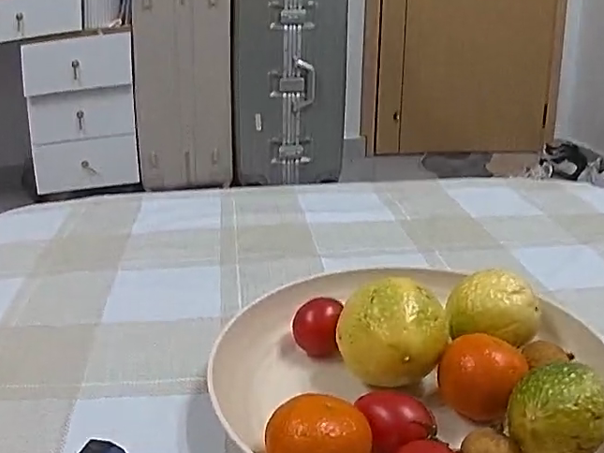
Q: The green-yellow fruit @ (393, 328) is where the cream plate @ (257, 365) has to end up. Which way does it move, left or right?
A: Right
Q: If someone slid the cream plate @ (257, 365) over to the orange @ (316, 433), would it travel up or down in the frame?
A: Down
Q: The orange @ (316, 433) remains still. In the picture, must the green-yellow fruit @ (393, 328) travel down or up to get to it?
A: Down
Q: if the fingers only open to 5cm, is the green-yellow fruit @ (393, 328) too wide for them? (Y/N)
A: Y
